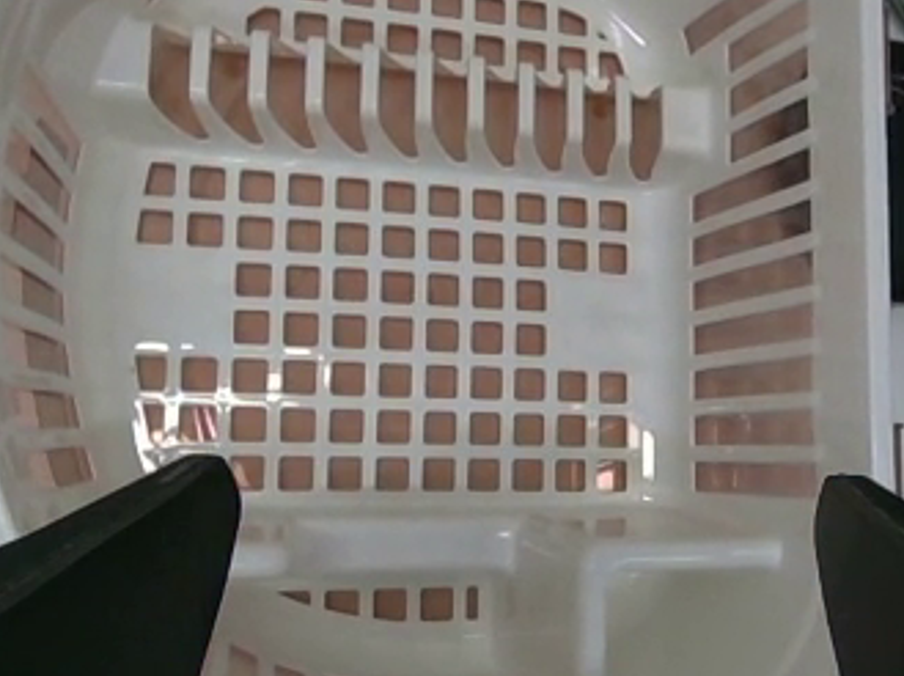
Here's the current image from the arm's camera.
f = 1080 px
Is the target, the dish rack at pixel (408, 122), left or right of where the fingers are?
Left.

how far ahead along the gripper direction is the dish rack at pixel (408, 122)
0.332 metres.

